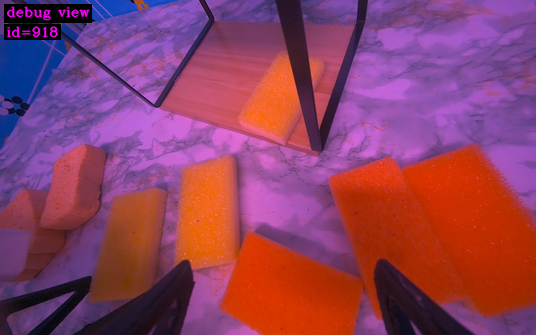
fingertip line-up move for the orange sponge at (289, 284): Right: 0.3 inches, down: 3.2 inches.
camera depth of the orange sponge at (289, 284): 6.7 inches.
